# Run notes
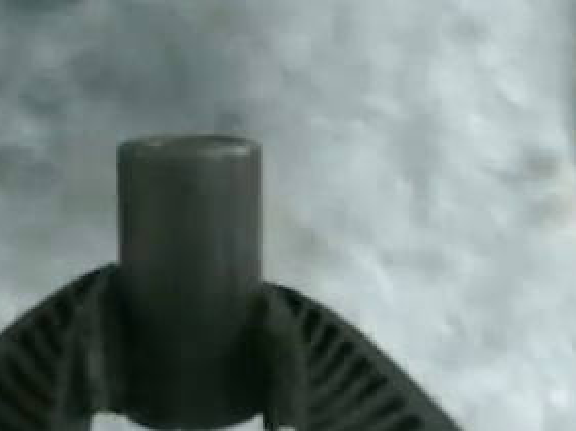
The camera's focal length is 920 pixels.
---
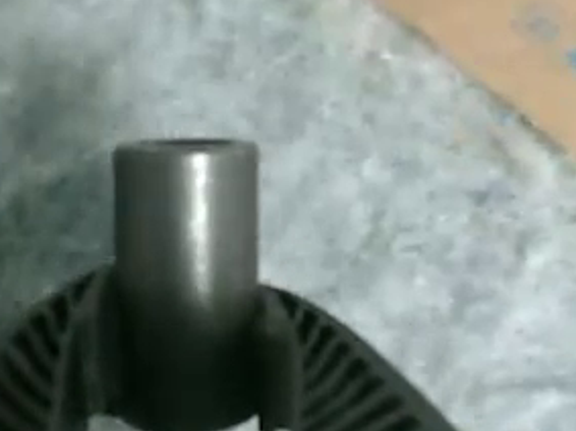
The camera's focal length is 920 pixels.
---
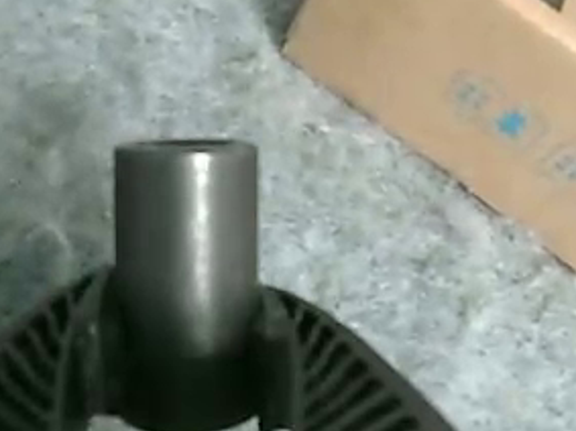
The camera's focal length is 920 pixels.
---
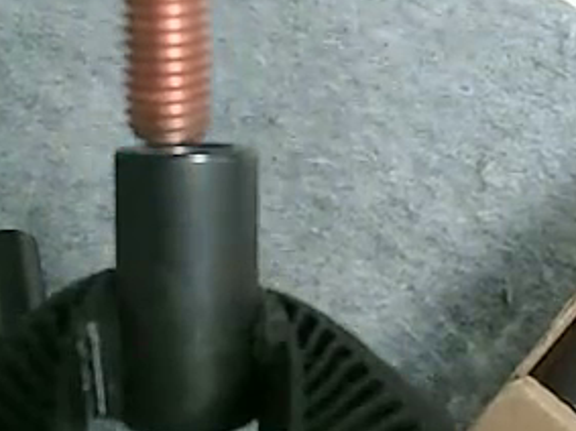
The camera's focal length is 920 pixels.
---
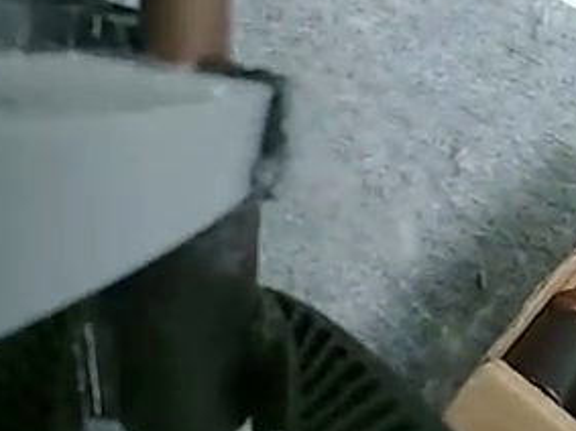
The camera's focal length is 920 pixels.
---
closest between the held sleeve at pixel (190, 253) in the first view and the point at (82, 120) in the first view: the held sleeve at pixel (190, 253) in the first view
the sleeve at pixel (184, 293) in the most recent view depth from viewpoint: 0.108 m
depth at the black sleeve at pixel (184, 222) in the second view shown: 0.113 m
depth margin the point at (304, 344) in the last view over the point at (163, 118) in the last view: 0.040 m
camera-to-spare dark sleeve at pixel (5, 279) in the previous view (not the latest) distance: 0.228 m
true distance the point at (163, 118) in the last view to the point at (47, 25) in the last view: 0.033 m
